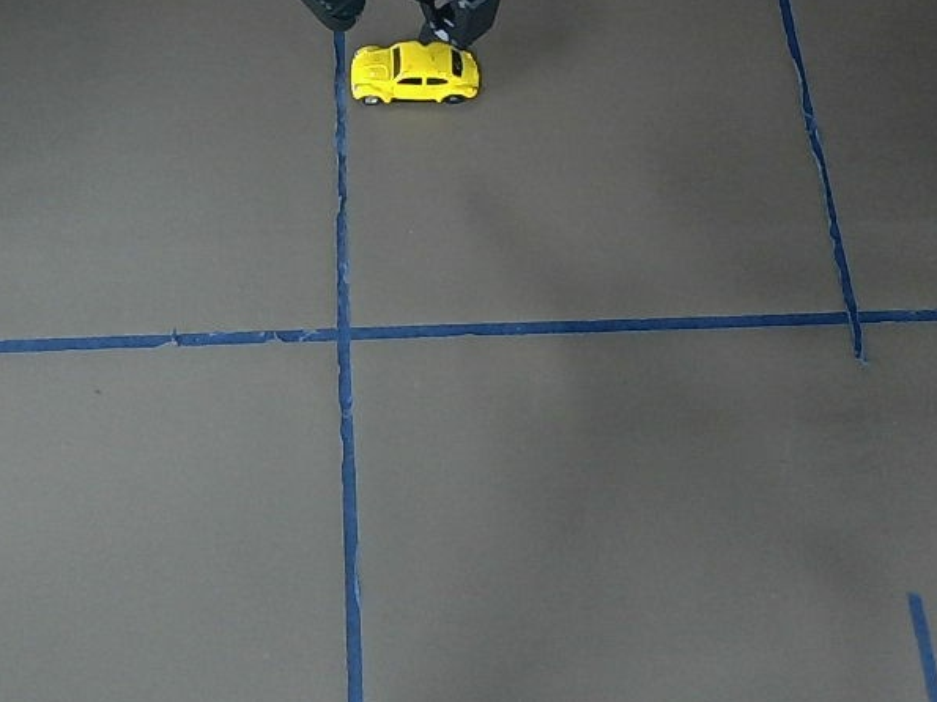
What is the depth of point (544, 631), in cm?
75.3
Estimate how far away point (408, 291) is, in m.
0.849
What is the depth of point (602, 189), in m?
0.891
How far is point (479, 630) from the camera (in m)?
0.750
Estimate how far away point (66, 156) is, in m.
0.886
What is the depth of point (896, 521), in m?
0.792
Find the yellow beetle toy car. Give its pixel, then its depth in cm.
(397, 71), 89.7 cm
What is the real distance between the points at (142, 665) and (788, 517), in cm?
46.6
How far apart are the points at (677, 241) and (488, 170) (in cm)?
16.3
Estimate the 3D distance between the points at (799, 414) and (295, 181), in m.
0.430
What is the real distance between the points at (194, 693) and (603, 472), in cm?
32.3
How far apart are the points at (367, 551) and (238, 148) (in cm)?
33.5
